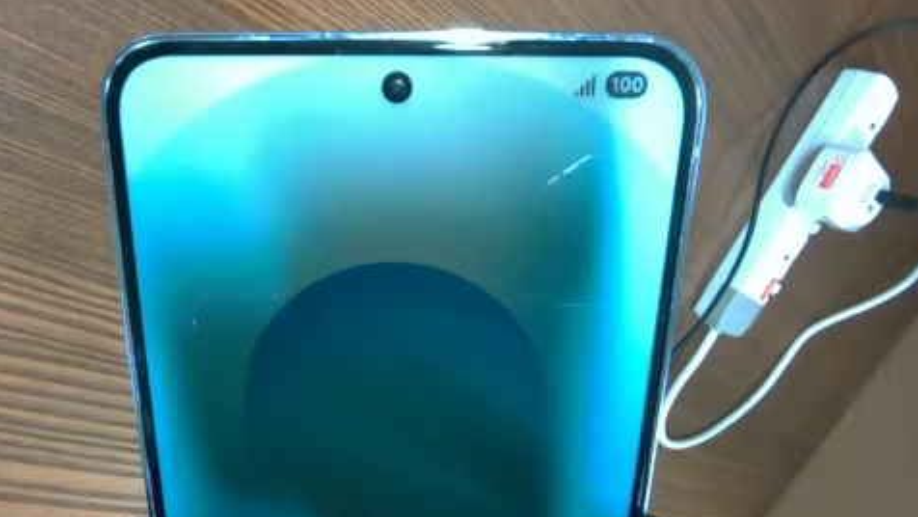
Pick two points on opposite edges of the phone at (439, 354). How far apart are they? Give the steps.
Physical span ≈ 7.1 cm
Edges: (132, 354), (664, 354)
Span in pixels = 664 - 132 = 532 px
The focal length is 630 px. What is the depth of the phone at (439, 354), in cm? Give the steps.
Distance from the camera = focal length * physical span / span in pixels = 630 * 7.1 / 532 = 8.4 cm
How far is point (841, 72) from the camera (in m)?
0.45
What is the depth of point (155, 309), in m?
0.08
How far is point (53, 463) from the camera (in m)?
0.29
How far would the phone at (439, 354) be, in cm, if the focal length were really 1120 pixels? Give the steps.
Distance from the camera = focal length * physical span / span in pixels = 1120 * 7.1 / 532 = 14.9 cm
